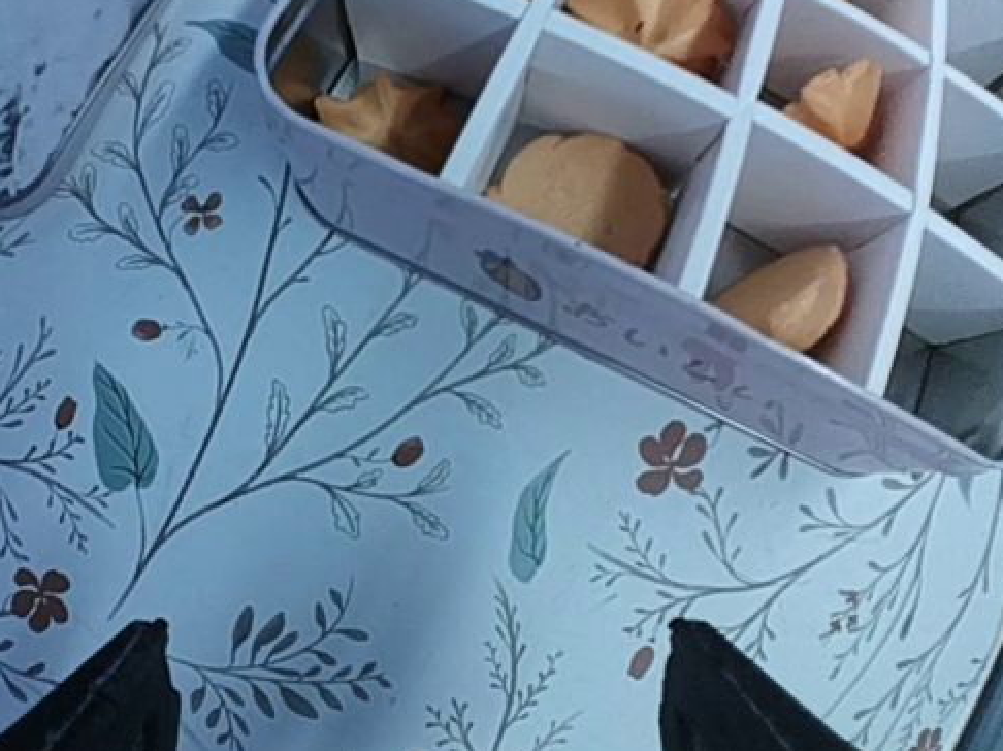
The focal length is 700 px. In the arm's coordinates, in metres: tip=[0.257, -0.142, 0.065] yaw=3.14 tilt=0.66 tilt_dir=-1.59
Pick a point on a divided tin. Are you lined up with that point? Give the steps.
Divided tin: at (929, 378)
Where the gripper would land, going straight down: (417, 588)
Error right in the image ≈ 0.143 m
Error up in the image ≈ 0.045 m
Image right, in the arm's axes = (cos(yaw), sin(yaw)) = (cos(3.14), sin(3.14)) = (-1.000, 0.002)
Image up, in the arm's axes = (-sin(yaw), cos(yaw)) = (-0.002, -1.000)
Move = error right × image right + error up × image up = 0.143 × (-1.000, 0.002) + 0.045 × (-0.002, -1.000) = (-0.143, -0.045) m
Goal = tip + move = (0.257, -0.142) + (-0.143, -0.045) = (0.114, -0.187) m
Distance to move = √((-0.143)² + (-0.045)²) = 0.150 m
Lined up (within 0.02 m)? 0.150 ≥ 0.02, so no
